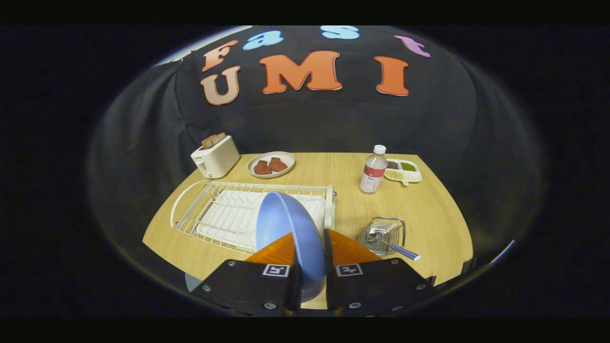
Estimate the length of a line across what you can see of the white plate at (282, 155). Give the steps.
Physical span ≈ 20.0 cm
Opposite edges: (248, 170), (295, 159)
Apparent span = √((295 - 248)² + (170 - 159)²) = 48 px
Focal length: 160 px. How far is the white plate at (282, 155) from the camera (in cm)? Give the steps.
Distance = focal length · physical span / apparent span = 160 · 20.0 / 48 = 66.7 cm
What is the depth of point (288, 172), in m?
0.590
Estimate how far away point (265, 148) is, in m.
0.769
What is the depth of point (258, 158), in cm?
66.0
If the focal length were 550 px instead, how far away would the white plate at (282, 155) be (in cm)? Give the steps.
Distance = focal length · physical span / apparent span = 550 · 20.0 / 48 = 229.2 cm
